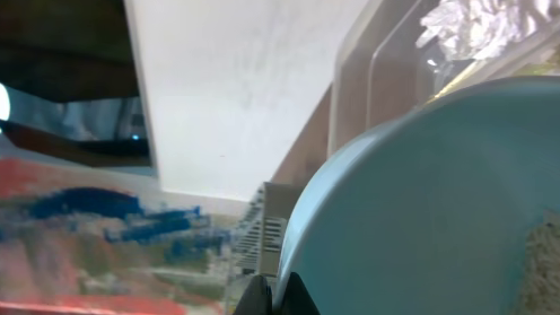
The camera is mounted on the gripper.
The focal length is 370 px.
* **depth reading for the surface at (324, 99):** 72 cm
* **depth reading for the surface at (201, 16):** 57 cm
* **depth reading for the surface at (429, 271):** 13 cm
* **depth reading for the surface at (178, 57):** 65 cm
* **depth reading for the surface at (155, 10):** 56 cm
* **depth reading for the surface at (404, 207):** 12 cm
* **depth at the surface at (326, 120):** 68 cm
* **the surface at (324, 99) → the surface at (155, 10) length:** 34 cm
